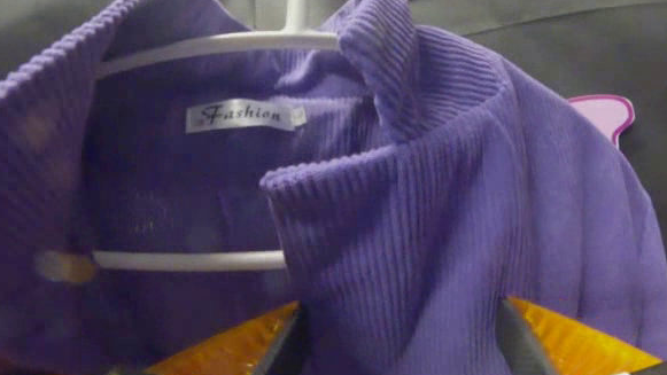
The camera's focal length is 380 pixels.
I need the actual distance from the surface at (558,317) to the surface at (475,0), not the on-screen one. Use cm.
around 50.0 centimeters

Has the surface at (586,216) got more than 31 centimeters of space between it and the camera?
no

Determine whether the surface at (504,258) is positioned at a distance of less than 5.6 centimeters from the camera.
no

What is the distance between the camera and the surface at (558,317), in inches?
around 4.3 inches

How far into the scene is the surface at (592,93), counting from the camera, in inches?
around 13.5 inches

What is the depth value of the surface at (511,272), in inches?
around 5.4 inches

